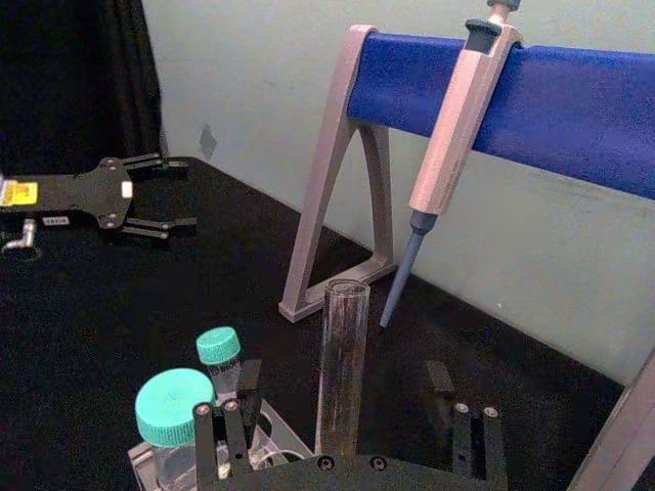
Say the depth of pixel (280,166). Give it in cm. 66.1
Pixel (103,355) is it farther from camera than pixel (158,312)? no
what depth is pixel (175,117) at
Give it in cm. 88.5
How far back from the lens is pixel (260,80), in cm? 62.6
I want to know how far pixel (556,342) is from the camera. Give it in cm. 40.2
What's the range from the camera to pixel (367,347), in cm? 39.1
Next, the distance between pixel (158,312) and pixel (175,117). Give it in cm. 60.1
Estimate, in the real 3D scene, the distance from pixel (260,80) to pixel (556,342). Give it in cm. 53.6
